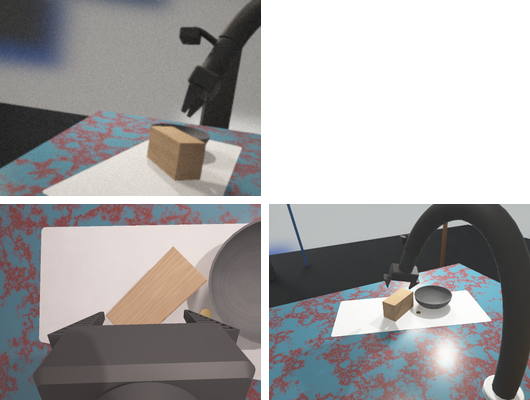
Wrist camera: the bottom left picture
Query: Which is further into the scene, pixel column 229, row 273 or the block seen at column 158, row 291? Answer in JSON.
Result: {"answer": "pixel column 229, row 273"}
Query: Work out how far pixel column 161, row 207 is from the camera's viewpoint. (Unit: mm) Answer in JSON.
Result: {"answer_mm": 260}
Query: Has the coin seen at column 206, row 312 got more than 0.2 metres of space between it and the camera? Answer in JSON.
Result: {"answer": true}
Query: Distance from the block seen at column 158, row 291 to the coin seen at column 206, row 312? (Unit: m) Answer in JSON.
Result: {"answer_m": 0.105}
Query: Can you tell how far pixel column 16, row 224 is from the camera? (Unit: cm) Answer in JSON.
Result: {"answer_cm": 36.3}
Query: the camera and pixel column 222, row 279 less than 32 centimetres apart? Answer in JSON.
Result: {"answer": true}
